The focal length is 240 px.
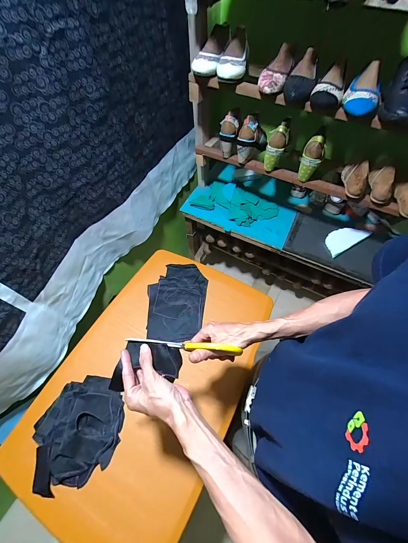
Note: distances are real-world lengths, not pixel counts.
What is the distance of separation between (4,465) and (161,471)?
1.220ft

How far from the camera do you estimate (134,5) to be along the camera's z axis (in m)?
0.587

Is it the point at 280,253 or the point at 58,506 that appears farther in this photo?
the point at 280,253

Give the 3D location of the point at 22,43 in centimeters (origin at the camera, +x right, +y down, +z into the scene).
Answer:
(-32.8, -41.3, 43.1)

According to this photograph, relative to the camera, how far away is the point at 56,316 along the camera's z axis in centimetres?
73.9

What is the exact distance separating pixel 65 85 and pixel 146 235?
577mm

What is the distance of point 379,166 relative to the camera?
981mm

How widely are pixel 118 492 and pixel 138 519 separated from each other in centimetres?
7.1

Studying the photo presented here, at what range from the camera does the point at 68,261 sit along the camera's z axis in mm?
746

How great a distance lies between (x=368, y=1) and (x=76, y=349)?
45.51 inches

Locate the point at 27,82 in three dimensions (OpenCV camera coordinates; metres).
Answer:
(-0.342, -0.366, 0.461)

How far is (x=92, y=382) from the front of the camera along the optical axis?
653 millimetres

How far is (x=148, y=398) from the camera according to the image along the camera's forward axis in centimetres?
37.5

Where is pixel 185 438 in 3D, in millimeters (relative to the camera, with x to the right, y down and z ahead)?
(-26, 239, 339)

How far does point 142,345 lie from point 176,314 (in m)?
0.320

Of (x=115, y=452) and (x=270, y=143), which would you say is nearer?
(x=115, y=452)

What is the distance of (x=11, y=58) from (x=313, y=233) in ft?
3.523

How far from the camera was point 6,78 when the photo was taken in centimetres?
43.4

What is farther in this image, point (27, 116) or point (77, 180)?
point (77, 180)

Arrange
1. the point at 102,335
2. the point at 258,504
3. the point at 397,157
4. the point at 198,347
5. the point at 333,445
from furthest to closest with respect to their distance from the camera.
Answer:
1. the point at 397,157
2. the point at 102,335
3. the point at 198,347
4. the point at 258,504
5. the point at 333,445

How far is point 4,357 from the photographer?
0.600 meters

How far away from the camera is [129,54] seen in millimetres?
624

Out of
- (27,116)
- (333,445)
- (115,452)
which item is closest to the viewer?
(333,445)
